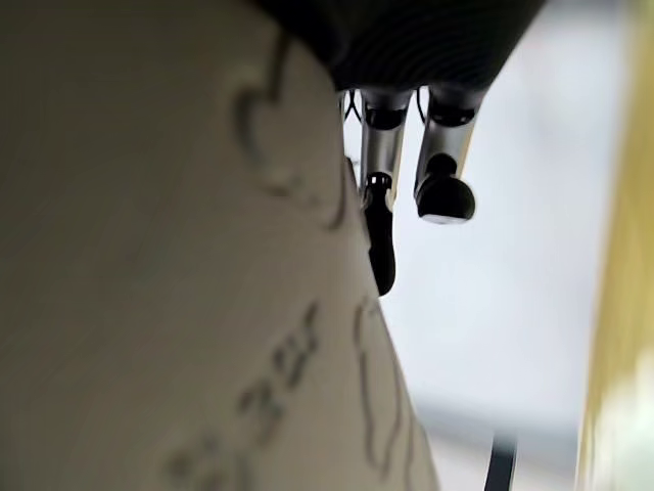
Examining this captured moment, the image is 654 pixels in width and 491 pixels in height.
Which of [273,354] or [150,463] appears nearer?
[150,463]

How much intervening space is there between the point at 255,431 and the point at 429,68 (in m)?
0.080

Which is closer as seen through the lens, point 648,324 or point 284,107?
point 284,107

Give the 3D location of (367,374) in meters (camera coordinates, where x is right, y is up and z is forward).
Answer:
(0.014, -0.029, 0.083)

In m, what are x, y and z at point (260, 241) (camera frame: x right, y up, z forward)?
(-0.011, 0.004, 0.066)

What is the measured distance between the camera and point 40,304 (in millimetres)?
36

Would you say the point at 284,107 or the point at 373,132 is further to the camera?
the point at 373,132

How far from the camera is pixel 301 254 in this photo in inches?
2.77

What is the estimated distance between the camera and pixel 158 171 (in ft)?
0.212

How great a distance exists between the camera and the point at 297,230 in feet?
0.229

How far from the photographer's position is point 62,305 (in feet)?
0.125

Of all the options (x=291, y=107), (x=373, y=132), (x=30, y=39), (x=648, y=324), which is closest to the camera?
(x=30, y=39)

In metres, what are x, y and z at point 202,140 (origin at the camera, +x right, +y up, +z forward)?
(-0.024, 0.026, 0.068)

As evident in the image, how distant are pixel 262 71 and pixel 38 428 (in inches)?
2.13

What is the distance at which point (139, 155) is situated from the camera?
62mm

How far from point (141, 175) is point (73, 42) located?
2.6 cm

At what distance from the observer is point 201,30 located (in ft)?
0.117

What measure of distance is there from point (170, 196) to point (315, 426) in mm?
56

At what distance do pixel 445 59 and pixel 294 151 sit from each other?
1.41 inches

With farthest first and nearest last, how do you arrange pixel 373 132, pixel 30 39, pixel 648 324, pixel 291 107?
pixel 648 324 → pixel 373 132 → pixel 291 107 → pixel 30 39

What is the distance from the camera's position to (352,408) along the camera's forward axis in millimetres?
79

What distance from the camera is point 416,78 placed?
67mm

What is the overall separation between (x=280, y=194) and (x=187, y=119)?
0.92 inches
